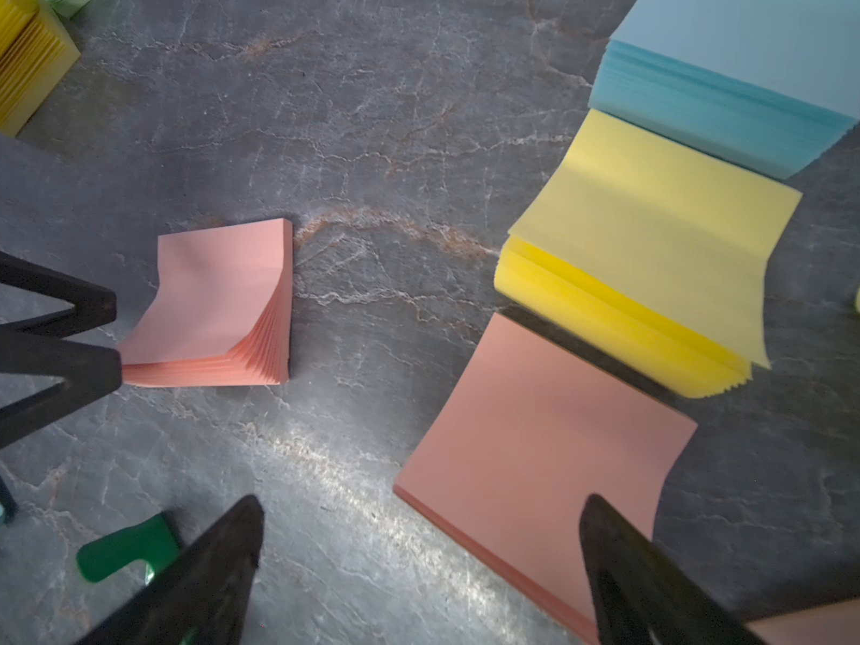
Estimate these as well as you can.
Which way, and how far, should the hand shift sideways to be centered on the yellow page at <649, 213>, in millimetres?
right: 85 mm
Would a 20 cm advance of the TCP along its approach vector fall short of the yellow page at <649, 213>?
nope
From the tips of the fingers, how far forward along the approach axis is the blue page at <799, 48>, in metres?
0.085 m
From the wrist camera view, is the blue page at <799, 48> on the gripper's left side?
nope
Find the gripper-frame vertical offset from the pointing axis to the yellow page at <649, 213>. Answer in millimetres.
up: 59 mm
